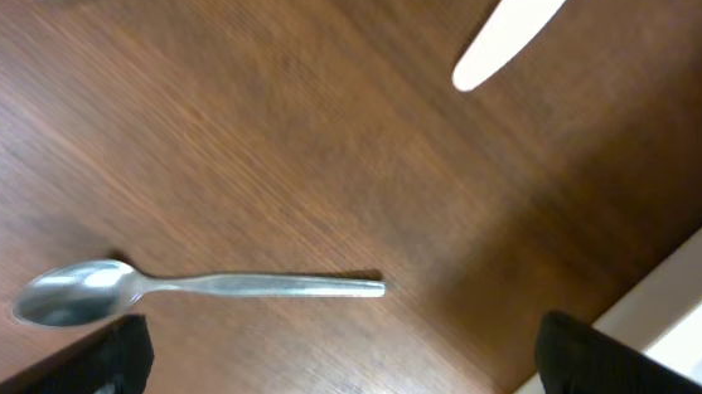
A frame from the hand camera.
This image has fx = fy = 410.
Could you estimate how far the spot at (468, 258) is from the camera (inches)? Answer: 7.0 inches
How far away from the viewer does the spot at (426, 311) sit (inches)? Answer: 7.2 inches
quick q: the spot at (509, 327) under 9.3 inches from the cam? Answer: yep
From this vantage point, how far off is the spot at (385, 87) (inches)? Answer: 6.2 inches
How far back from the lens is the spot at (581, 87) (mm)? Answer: 165 millimetres
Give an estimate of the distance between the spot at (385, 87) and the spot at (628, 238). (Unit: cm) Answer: 12.9 centimetres
